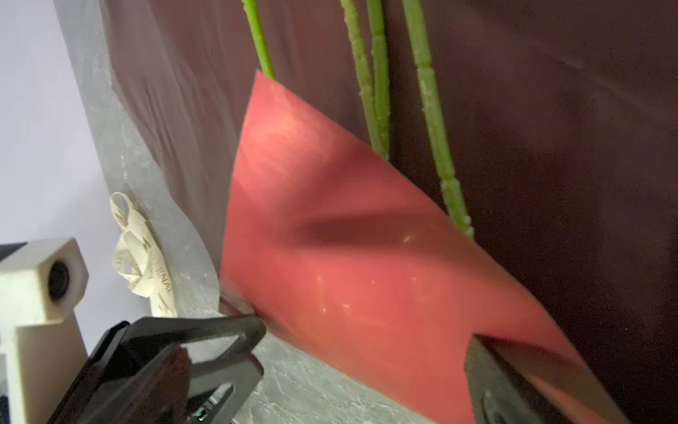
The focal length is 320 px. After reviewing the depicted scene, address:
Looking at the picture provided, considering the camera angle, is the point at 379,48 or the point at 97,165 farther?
the point at 97,165

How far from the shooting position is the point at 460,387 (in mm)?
122

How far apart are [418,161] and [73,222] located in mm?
659

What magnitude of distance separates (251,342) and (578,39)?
0.624 feet

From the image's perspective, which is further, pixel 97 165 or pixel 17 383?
pixel 97 165

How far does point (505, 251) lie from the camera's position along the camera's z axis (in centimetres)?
11.8

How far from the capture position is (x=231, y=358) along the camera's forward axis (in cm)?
16.6

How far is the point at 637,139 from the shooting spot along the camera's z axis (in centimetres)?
8.5

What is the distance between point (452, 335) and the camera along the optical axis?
0.113 metres

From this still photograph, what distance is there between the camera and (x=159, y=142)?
0.313 metres

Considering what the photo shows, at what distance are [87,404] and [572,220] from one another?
0.209 m

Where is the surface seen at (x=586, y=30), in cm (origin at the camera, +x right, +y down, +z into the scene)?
(6.5, -4.5, 8.3)

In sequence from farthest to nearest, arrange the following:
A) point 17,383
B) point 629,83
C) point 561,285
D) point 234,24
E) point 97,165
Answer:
point 97,165 > point 234,24 > point 17,383 > point 561,285 > point 629,83

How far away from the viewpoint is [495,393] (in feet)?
0.283

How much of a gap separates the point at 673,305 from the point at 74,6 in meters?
0.614

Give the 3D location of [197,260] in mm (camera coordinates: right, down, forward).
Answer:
(-147, 46, 335)

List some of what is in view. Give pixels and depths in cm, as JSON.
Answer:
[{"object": "green stems", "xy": [359, 51], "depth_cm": 12.3}, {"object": "cream printed ribbon", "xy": [140, 259], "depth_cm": 46.2}]

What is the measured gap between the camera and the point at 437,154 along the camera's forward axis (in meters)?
0.116
